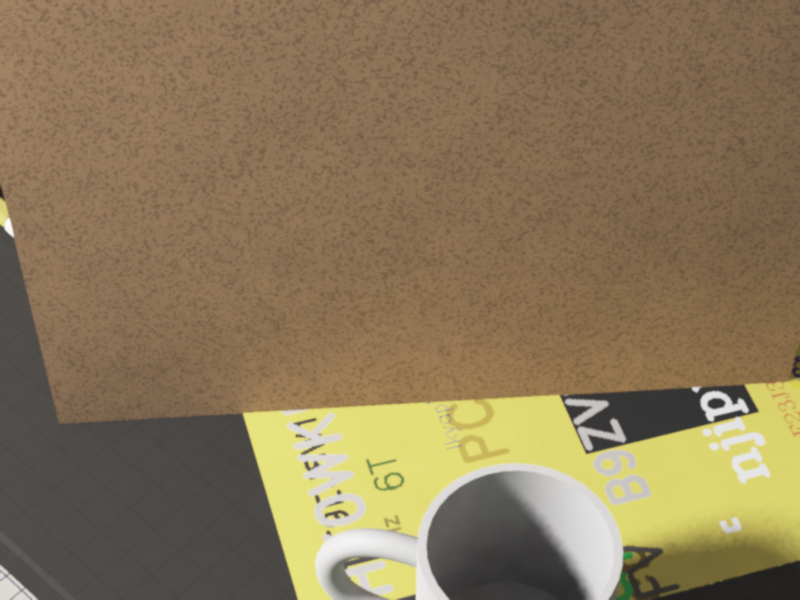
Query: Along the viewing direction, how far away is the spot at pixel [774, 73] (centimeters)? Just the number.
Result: 58.1
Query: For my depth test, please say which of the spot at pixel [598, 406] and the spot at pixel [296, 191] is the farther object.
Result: spot at pixel [598, 406]
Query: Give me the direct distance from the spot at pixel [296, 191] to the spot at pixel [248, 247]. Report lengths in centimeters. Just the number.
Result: 3.3
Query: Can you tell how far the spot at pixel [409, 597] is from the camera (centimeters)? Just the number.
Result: 64.5
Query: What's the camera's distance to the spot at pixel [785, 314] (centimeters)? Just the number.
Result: 67.9
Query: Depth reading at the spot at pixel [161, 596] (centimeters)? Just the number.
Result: 64.5
